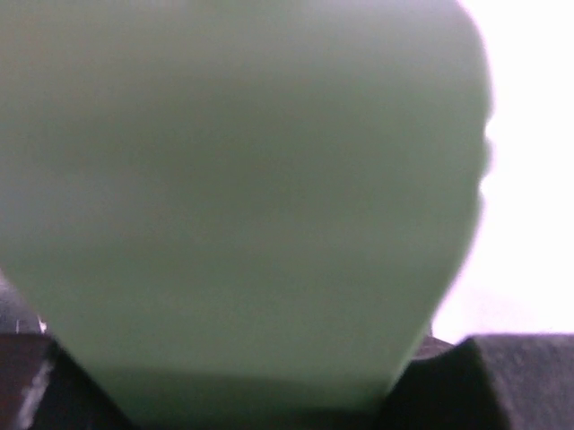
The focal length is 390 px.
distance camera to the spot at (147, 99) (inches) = 1.8
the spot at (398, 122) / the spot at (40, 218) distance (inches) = 1.8
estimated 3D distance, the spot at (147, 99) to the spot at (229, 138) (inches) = 0.4
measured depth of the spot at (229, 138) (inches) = 1.9
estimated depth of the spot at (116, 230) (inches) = 1.9
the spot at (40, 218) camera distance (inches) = 1.9
